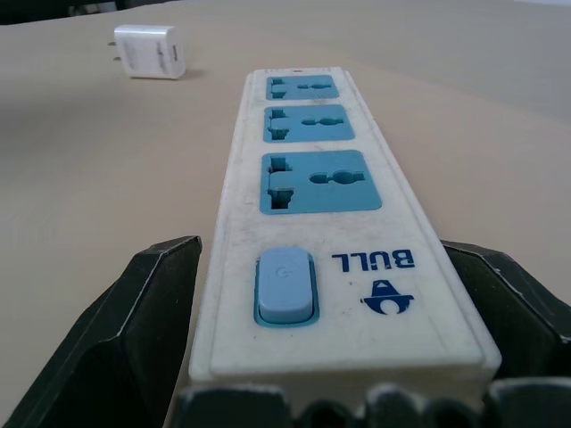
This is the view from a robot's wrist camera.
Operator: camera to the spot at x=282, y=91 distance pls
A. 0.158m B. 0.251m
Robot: A. 0.158m
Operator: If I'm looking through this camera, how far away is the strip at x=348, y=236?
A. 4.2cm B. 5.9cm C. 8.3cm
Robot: C. 8.3cm
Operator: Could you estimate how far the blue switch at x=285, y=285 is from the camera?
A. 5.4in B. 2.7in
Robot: B. 2.7in
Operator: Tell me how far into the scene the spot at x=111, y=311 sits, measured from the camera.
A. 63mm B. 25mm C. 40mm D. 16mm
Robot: A. 63mm
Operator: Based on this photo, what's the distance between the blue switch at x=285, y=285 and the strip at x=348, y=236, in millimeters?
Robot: 22mm
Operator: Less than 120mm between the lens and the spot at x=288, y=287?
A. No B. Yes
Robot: B. Yes
